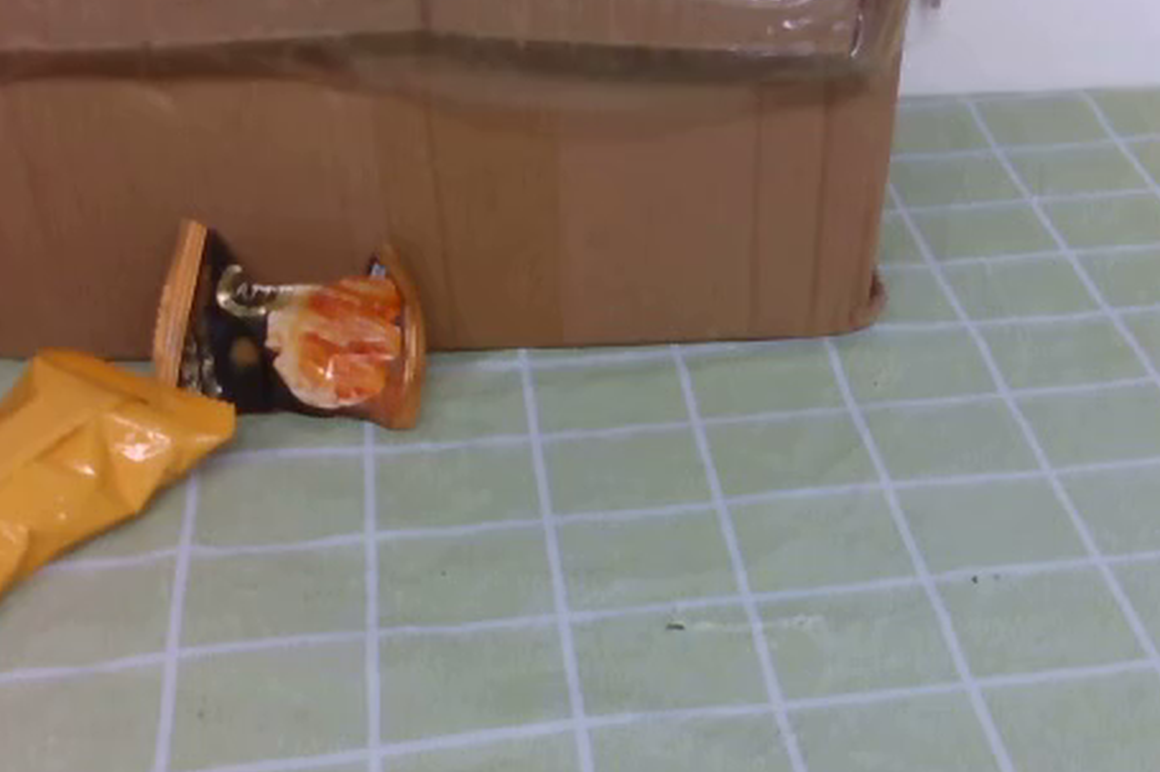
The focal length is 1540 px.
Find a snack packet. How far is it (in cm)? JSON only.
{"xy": [307, 347], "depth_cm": 46.1}
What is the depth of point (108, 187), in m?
0.44
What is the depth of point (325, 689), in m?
0.39
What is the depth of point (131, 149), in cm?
43.6
